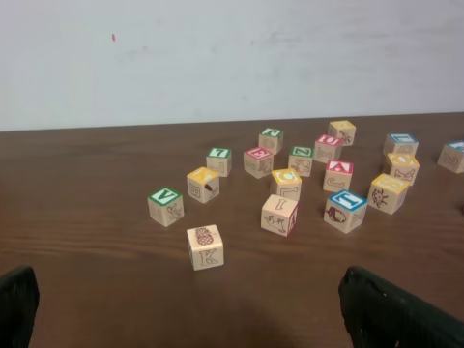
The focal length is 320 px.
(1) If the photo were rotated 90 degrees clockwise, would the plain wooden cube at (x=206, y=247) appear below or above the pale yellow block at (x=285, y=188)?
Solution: Above.
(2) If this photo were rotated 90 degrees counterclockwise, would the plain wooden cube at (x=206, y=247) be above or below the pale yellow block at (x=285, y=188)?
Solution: Below.
